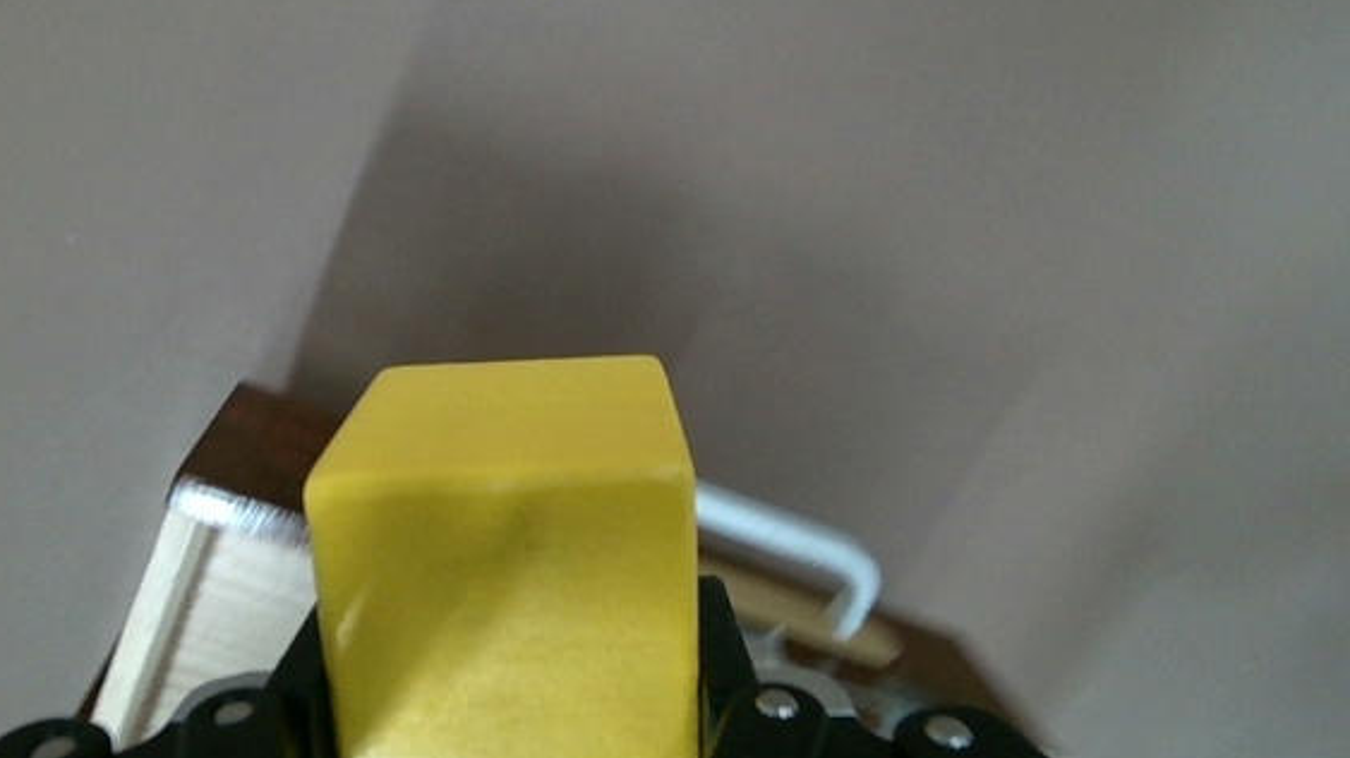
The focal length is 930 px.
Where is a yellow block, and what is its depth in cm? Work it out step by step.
Pixel: (499, 509)
Edge pixels: (318, 590), (695, 573)
Size in the image = √((695 - 318)² + (590 - 573)²) = 377 px
True size ≈ 4.7 cm
Distance from the camera = focal length · true size / size in the image = 930 · 4.7 / 377 = 11.6 cm
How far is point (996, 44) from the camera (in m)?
0.422
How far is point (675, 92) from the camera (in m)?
0.419
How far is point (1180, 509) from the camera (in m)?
0.517
